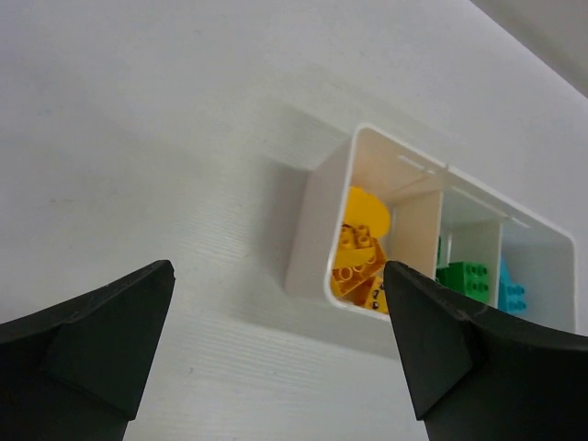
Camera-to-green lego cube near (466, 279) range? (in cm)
33.9

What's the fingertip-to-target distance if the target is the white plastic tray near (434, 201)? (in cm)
23.3

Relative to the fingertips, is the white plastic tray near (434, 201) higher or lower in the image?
higher

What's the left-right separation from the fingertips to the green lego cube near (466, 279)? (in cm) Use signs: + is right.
16.8

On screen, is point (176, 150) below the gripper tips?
no

